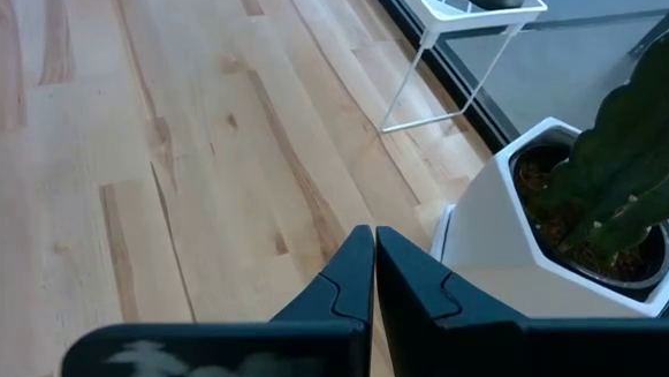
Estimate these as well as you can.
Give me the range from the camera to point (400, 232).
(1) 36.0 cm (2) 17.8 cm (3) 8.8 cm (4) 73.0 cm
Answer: (1) 36.0 cm
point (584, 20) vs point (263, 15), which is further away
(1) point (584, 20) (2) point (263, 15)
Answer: (1) point (584, 20)
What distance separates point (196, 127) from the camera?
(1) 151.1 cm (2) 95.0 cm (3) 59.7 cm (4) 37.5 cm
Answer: (4) 37.5 cm
